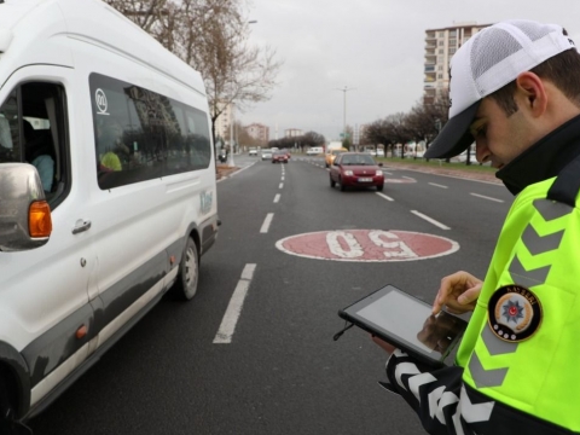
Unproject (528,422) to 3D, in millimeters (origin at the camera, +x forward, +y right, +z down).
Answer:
(878, 389, 334)

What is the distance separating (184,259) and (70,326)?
255cm

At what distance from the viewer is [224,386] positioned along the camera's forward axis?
3.67 m

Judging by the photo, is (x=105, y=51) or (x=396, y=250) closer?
(x=105, y=51)

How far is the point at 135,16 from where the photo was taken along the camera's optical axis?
2100 cm

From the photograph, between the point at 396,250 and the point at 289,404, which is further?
the point at 396,250

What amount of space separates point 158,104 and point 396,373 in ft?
13.4

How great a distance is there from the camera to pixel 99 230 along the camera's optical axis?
10.8ft

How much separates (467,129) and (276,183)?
80.3 ft

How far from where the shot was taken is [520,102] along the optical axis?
1122 mm

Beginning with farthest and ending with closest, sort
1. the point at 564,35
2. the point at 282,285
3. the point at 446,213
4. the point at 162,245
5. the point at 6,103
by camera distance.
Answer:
the point at 446,213 > the point at 282,285 > the point at 162,245 > the point at 6,103 > the point at 564,35

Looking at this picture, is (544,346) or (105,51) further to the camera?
(105,51)

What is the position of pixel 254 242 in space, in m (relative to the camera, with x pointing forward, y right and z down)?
(9.46, -0.63, 0.44)

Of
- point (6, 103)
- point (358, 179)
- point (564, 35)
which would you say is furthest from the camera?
point (358, 179)

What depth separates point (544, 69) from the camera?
3.62 ft

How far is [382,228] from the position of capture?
35.4ft

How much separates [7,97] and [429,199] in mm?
15201

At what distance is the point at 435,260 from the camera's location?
7.72 meters

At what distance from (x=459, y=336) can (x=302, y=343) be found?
10.2 ft

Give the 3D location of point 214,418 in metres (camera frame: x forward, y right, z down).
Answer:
(3.22, -0.46, 1.21)

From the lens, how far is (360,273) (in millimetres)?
6931

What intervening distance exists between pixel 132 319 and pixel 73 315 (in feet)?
3.45

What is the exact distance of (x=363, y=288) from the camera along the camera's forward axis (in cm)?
623
